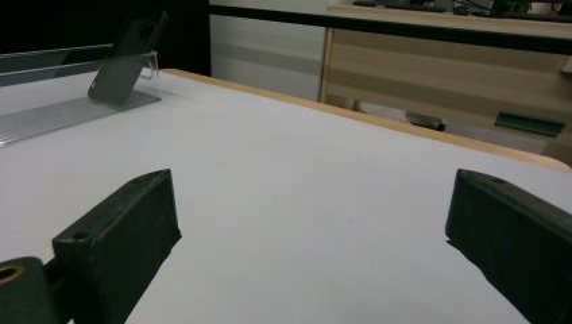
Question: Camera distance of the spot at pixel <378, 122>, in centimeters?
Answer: about 49.8 centimeters

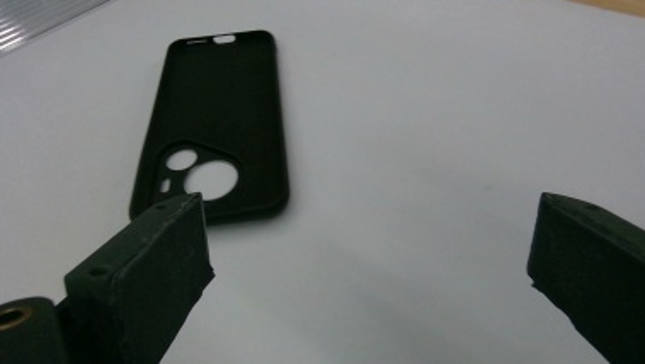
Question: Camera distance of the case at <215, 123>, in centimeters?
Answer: about 23.2 centimeters

